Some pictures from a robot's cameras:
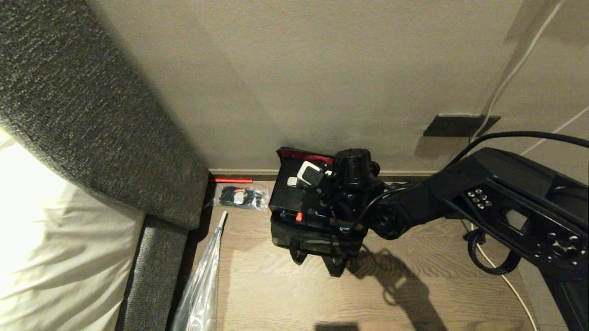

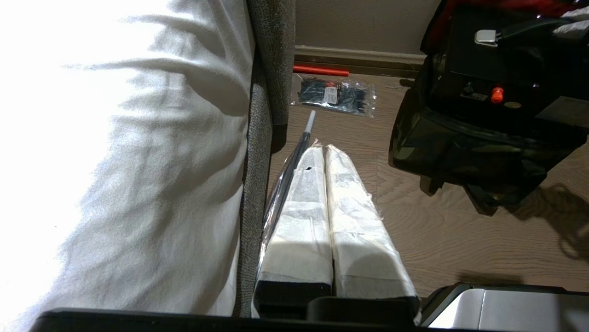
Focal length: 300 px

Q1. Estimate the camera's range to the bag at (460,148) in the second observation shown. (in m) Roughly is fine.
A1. Close to 0.60 meters.

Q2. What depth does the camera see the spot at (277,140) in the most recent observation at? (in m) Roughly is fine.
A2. Roughly 0.79 meters.

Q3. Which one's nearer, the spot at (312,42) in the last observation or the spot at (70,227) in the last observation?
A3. It's the spot at (70,227) in the last observation.

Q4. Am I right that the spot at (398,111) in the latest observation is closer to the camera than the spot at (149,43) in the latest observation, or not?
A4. No

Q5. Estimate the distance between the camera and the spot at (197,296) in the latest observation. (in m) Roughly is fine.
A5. The depth is 0.22 meters.

